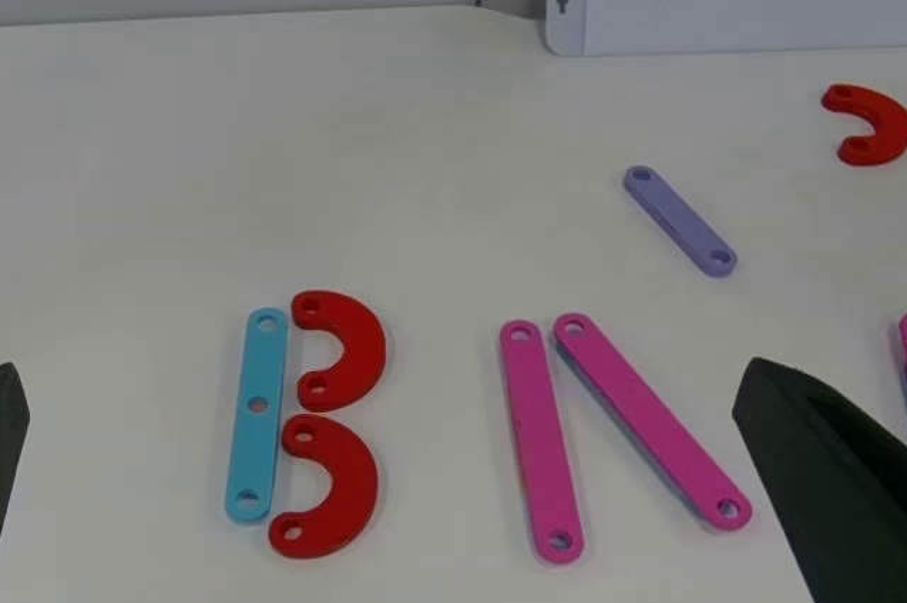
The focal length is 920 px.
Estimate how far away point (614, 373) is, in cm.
41.5
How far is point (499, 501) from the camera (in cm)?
39.0
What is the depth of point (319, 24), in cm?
62.1
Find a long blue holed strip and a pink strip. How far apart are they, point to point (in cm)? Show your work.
Long blue holed strip: pixel (268, 326), depth ≈ 44.3 cm
Pink strip: pixel (604, 369), depth ≈ 41.7 cm
Difference across the image ≈ 15.6 cm
Depth difference = 44.3 - 41.7 = 2.6 cm
Straight-line distance = √(difference across the image² + depth difference²) = √(15.6² + 2.6²) = 15.8 cm
